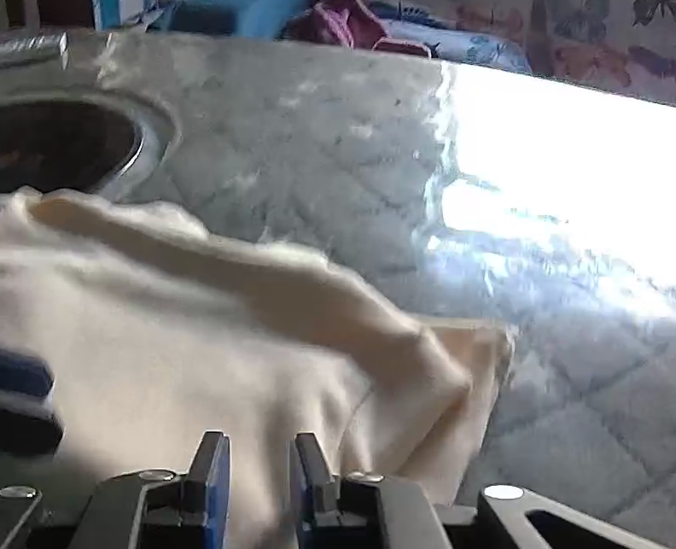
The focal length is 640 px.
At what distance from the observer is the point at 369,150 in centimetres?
43.3

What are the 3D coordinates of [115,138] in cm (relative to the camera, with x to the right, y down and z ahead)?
(-16.1, -10.1, 44.0)

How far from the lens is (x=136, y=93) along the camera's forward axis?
0.518 metres

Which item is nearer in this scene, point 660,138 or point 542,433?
point 542,433

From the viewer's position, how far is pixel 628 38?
1.620 m

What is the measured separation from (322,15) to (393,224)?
1.349 m

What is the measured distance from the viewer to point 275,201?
36.8cm

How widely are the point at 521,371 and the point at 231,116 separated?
12.24 inches

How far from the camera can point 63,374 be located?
209mm

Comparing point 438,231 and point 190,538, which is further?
point 438,231

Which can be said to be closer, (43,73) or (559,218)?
(559,218)

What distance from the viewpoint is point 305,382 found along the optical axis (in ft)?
0.712

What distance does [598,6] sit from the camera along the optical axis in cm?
162.3

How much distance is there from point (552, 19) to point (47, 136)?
1628mm

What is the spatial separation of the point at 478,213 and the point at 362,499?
290 millimetres

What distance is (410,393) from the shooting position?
220 mm

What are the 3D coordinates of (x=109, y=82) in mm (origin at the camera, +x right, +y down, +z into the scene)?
(-209, -182, 548)

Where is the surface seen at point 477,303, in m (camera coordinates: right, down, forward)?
(0.067, 0.013, 0.299)

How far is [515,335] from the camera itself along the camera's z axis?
0.281 meters

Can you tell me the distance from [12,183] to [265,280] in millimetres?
233

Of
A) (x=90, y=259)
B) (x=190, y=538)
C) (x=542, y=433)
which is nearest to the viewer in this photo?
(x=190, y=538)

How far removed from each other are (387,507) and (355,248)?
244 mm

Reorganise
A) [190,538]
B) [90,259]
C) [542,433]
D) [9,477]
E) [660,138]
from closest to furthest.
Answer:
[190,538] → [9,477] → [542,433] → [90,259] → [660,138]
